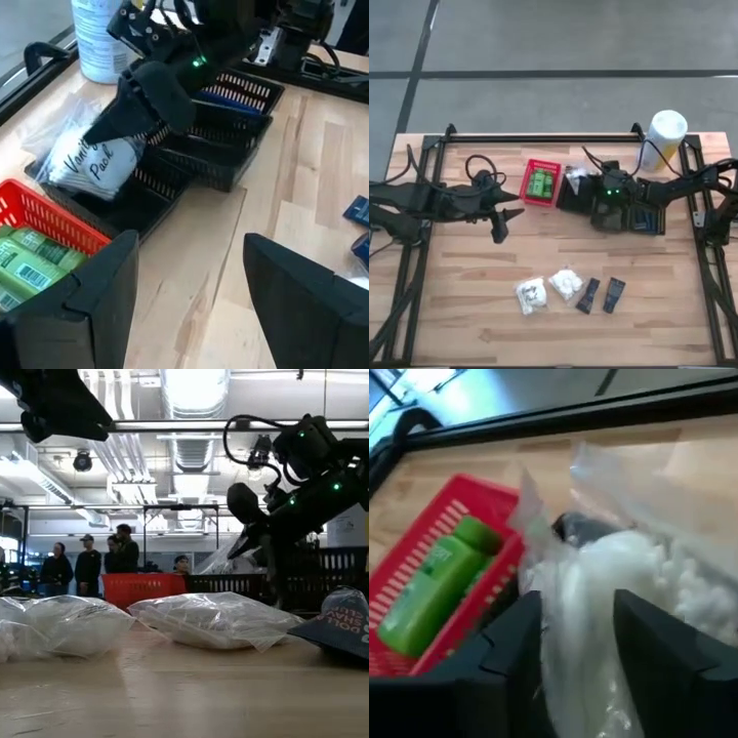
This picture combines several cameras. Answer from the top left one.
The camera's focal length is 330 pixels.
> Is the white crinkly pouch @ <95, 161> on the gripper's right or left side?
I'm going with left.
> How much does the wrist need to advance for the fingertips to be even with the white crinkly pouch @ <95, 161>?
About 0.253 m.
